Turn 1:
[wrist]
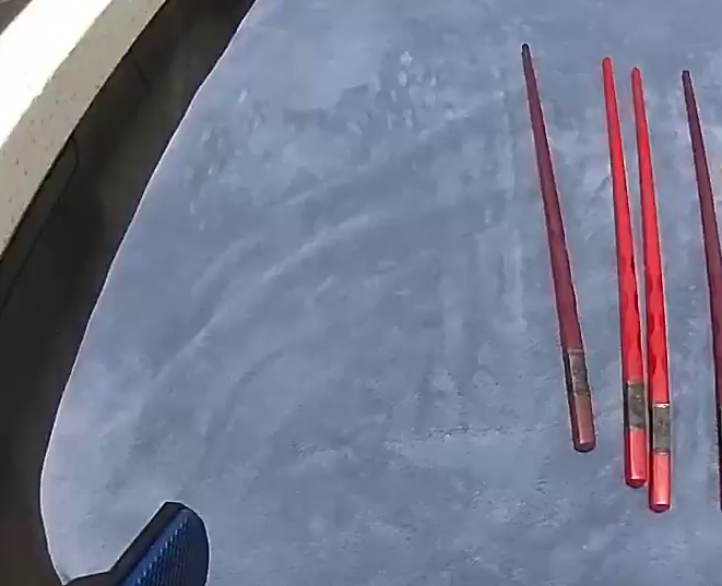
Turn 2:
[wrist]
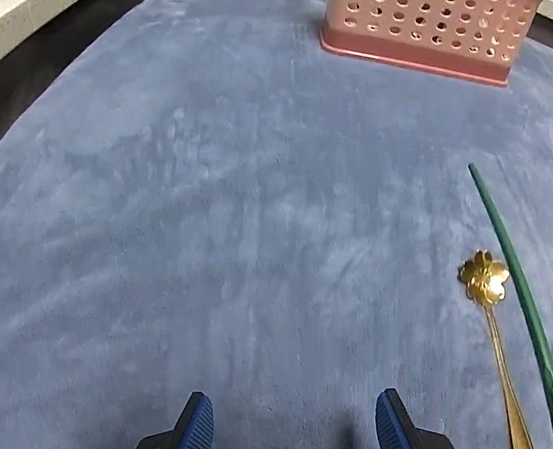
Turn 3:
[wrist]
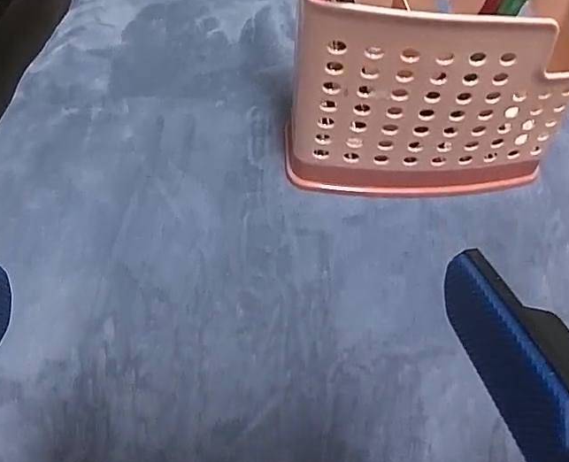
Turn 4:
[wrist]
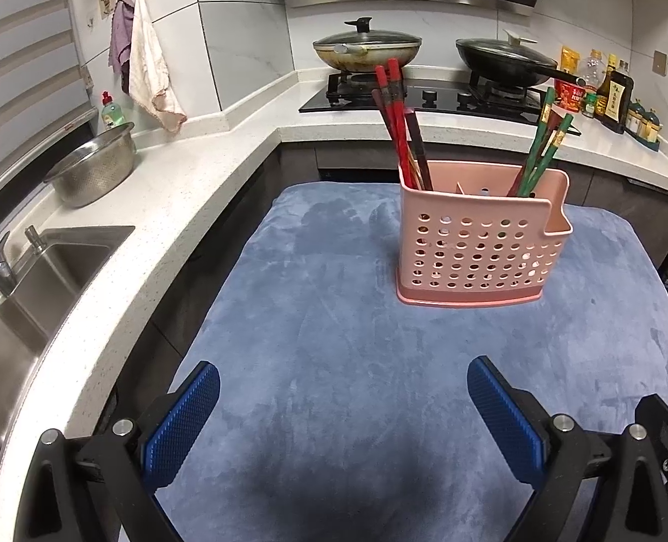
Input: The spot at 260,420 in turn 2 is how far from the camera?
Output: Around 5.6 inches
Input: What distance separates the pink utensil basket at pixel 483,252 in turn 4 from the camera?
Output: Around 10.6 inches
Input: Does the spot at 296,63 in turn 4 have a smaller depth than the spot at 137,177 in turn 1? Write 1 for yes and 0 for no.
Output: 0
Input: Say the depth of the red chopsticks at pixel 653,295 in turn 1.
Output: Around 10.0 inches
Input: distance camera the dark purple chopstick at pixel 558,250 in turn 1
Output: Around 11.1 inches
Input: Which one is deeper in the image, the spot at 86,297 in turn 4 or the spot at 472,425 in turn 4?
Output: The spot at 86,297 in turn 4
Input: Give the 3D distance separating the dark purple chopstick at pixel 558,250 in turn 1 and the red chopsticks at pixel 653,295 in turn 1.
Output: Around 1.8 inches
